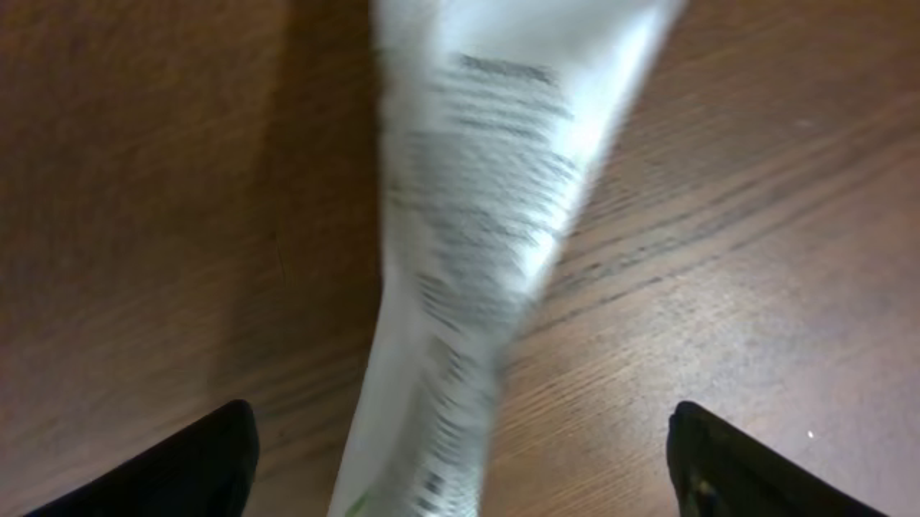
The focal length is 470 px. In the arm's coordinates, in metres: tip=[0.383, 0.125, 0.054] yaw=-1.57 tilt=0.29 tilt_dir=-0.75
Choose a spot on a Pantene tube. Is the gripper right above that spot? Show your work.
Pantene tube: at (515, 72)
Where the gripper would land: (420, 326)
Gap right in the image ≈ 0.027 m
Gap up in the image ≈ 0.077 m
Image right, in the arm's axes = (cos(yaw), sin(yaw)) = (cos(-1.57), sin(-1.57)) = (0.001, -1.000)
Image up, in the arm's axes = (-sin(yaw), cos(yaw)) = (1.000, 0.001)
Move = gap right * image right + gap up * image up = 0.027 * (0.001, -1.000) + 0.077 * (1.000, 0.001) = (0.077, -0.027) m
Goal = tip + move = (0.383, 0.125) + (0.077, -0.027) = (0.460, 0.098) m
Distance to move = sqrt(0.077^2 + (-0.027)^2) = 0.082 m
Lined up (within 0.02 m)? 0.082 >= 0.02, so no
